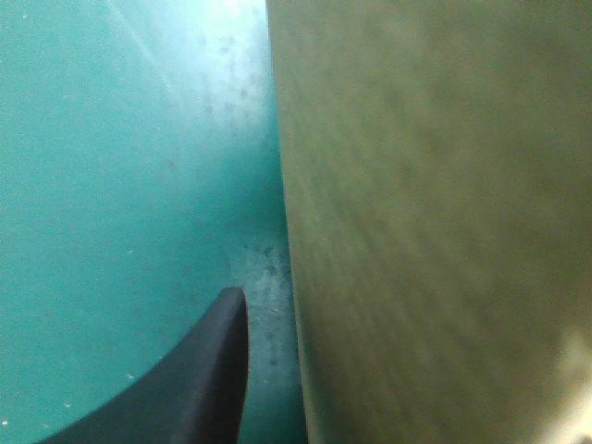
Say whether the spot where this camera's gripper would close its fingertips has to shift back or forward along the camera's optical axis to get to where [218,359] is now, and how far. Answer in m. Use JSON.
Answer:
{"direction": "back", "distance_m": 0.036}

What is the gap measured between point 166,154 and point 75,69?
0.048 m

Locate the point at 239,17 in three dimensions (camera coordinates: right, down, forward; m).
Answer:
(-0.022, -0.074, 0.187)

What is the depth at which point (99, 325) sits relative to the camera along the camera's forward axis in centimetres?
20.3

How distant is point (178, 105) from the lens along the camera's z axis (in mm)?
191

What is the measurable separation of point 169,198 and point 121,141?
3.1cm

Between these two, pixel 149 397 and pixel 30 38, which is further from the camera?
pixel 30 38

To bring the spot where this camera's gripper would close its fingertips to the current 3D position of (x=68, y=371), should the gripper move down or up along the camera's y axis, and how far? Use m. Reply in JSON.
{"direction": "down", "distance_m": 0.045}

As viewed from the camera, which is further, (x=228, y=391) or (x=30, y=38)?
(x=30, y=38)

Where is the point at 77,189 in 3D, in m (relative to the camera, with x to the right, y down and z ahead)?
(-0.090, -0.004, 0.193)

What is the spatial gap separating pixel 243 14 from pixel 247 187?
0.071 metres

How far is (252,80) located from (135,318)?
11.6cm

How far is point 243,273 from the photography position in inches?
7.97

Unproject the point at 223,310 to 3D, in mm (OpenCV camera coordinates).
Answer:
(-15, 24, 101)

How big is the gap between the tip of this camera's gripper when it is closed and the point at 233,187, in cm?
9.0

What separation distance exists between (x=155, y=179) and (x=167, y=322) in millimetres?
64

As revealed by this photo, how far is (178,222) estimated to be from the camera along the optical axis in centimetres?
19.8

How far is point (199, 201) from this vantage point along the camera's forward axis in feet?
0.649

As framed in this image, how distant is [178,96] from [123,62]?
0.025 meters

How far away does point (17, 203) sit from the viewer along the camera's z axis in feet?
0.632

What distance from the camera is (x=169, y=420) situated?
64 mm

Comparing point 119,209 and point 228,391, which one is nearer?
point 228,391

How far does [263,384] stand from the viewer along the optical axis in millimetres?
211

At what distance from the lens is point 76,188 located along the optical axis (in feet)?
0.635

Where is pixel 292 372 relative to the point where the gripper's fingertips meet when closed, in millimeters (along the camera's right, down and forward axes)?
(-1, 47, 89)
